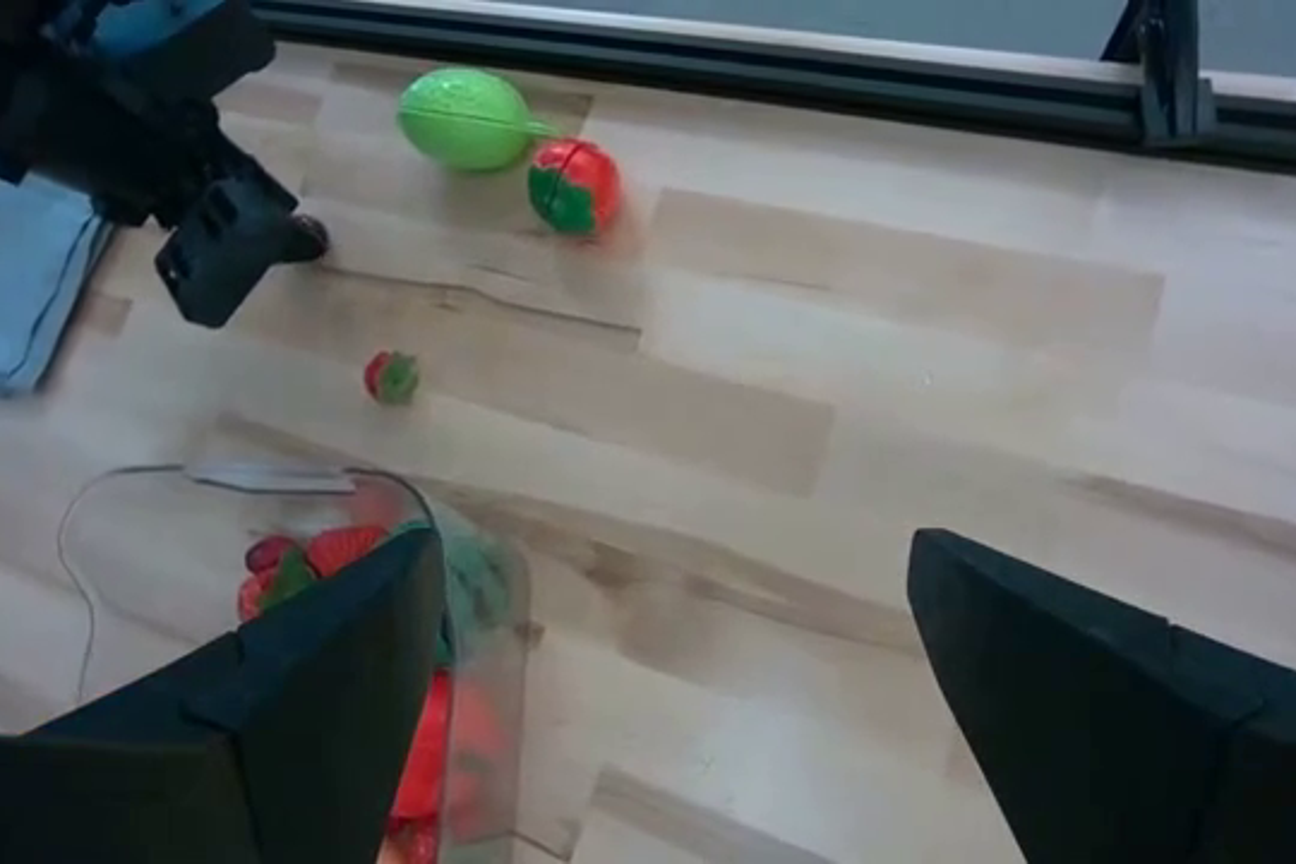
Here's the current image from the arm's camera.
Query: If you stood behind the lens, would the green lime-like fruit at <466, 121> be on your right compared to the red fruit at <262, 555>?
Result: yes
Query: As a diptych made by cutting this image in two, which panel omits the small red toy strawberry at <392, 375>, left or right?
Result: right
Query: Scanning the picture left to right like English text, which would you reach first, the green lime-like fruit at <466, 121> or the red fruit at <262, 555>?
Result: the red fruit
